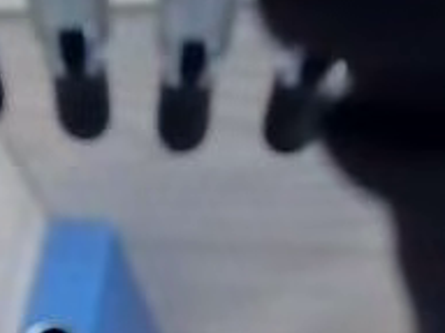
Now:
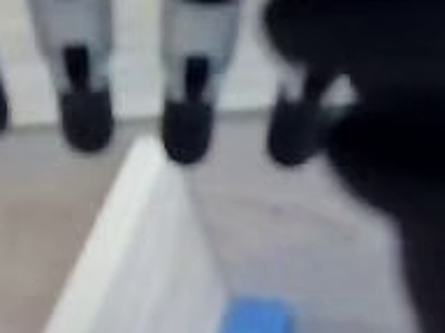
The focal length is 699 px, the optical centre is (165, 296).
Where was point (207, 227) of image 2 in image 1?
[11, 143]
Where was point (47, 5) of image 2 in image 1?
on the gripper
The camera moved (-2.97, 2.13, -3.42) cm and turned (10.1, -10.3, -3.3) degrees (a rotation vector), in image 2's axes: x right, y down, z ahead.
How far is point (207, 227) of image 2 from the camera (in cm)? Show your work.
In image 1: (11, 143)
Lens distortion: small
Without the rotation = (11, 143) rotated by (-10.1, 10.3, 3.3) degrees = (146, 266)
Shift in x = 146 − 207 = -61 px
Pixels from centre = 146 − 165 = -19 px
Depth = (focal length × move right − pixels from centre × move ahead) / shift = (699 × (-2.97) − (-19) × (-3.42)) / (-61) = (-2076.03 − 64.98) / (-61) = -2141.01 / (-61) = 35.1 cm
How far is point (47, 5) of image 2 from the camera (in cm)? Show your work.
In image 1: it moves with the camera, so can't triangulate
Estimated depth ≈ 9.4 cm
